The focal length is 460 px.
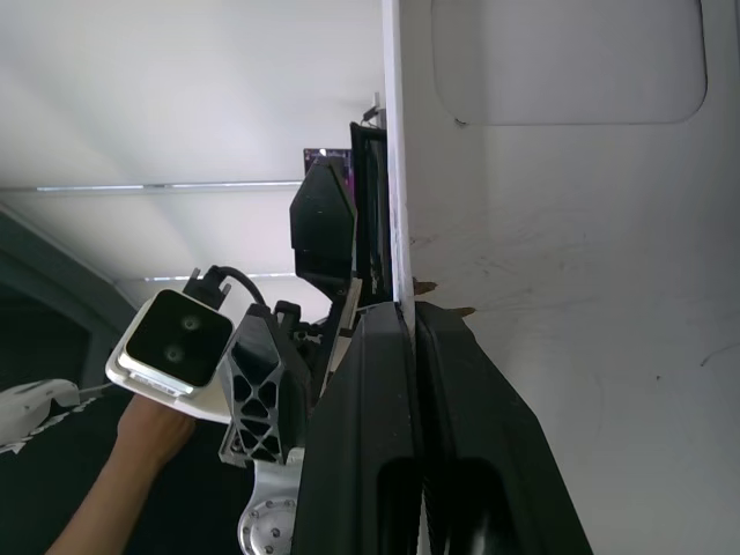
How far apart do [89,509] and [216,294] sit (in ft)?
1.514

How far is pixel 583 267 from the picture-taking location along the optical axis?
0.134 meters

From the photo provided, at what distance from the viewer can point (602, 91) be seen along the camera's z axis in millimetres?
142

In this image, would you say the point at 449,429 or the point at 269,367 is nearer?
the point at 449,429

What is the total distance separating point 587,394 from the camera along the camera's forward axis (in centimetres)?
13.1

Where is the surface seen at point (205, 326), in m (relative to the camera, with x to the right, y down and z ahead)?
(-0.073, 0.023, 0.209)

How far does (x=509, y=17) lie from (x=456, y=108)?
0.114ft

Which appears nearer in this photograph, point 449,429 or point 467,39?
point 449,429

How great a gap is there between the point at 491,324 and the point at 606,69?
8.9 cm

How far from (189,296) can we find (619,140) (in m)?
0.186

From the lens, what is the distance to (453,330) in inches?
3.16

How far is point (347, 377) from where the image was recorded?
0.072 m

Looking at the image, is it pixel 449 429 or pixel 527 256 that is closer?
pixel 449 429

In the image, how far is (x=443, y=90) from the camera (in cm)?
13.7

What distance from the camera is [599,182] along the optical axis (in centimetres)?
13.9

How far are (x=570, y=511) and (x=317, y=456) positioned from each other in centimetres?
3.3

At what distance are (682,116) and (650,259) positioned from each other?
0.050 m

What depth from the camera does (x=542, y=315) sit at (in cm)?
13.1

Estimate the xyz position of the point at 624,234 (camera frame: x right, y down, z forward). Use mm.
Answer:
(79, -13, 138)

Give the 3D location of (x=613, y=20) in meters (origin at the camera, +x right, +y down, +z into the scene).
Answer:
(0.079, -0.081, 0.143)

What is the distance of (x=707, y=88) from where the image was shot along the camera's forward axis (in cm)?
14.8
